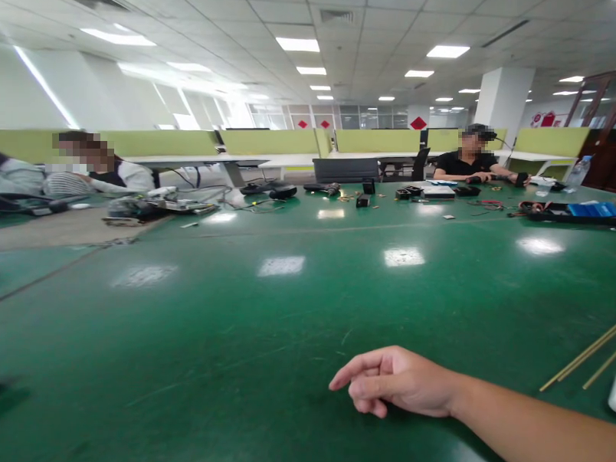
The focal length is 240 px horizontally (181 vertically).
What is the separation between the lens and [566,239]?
0.493 m

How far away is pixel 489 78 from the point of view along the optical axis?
4061 millimetres

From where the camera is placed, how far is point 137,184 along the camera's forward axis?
217.6 cm

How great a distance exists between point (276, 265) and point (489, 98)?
661.9 cm

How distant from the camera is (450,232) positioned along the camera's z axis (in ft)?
2.235

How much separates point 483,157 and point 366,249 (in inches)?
58.55

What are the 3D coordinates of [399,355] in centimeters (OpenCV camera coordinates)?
(10.0, 19.2, 24.7)

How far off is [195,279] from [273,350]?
0.336m

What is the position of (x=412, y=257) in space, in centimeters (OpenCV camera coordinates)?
(26.1, 9.1, 56.5)

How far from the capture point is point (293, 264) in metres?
0.634

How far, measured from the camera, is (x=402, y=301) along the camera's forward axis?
1.374 ft

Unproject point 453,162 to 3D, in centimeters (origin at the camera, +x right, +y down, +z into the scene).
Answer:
(105.2, -69.7, 157.6)

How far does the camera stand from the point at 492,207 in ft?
2.693

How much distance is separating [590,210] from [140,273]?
1372 mm

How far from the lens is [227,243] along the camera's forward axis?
0.834 m

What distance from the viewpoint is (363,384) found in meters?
0.209

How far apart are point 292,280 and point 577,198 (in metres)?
1.443
